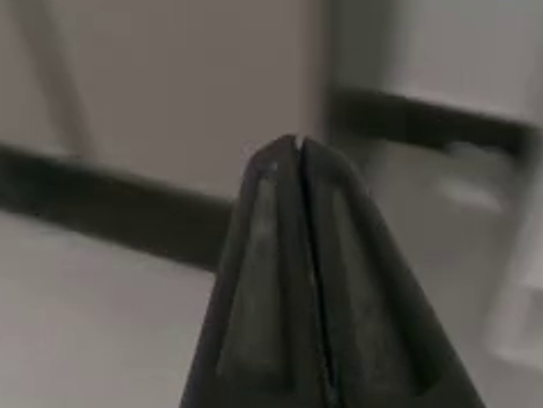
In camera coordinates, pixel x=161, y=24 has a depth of 20.8 inches.
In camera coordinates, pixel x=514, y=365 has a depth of 29.3 inches.
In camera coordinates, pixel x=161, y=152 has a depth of 25.2 inches.
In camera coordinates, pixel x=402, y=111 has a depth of 34.7 inches.
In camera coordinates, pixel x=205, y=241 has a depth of 33.3 inches.
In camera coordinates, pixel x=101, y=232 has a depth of 34.4 inches.
